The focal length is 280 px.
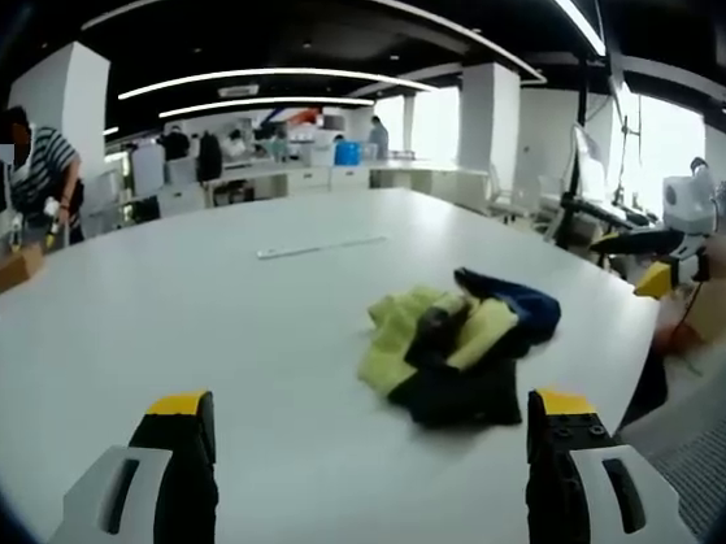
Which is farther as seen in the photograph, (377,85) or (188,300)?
(377,85)

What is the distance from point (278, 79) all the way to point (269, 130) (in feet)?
4.19

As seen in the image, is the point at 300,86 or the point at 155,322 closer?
the point at 155,322

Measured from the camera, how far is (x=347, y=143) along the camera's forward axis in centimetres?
247.4

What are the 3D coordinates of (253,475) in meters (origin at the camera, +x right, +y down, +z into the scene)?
(-0.089, 0.161, 0.162)

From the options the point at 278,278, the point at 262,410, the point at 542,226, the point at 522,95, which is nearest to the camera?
the point at 262,410

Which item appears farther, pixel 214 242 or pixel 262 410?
pixel 214 242

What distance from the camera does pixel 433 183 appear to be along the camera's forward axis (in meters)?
2.96

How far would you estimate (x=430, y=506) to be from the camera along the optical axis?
0.14 metres

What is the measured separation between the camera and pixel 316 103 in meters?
5.67

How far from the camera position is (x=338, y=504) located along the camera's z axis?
146 millimetres

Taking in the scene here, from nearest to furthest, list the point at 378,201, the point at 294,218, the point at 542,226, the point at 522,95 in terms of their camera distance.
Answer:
1. the point at 294,218
2. the point at 378,201
3. the point at 542,226
4. the point at 522,95

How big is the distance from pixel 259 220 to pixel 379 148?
11.655 feet

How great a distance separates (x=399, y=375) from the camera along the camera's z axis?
258 mm

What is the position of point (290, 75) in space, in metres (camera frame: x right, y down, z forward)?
(-1.471, -3.929, 4.355)

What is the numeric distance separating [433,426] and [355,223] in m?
0.58

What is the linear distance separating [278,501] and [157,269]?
529mm

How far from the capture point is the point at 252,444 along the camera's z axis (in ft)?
0.63

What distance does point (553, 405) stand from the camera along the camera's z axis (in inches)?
3.14

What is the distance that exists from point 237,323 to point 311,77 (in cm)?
599.7

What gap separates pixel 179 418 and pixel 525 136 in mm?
5095

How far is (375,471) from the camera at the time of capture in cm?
17.2

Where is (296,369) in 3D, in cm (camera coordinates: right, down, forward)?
(-7.0, 10.2, 27.3)
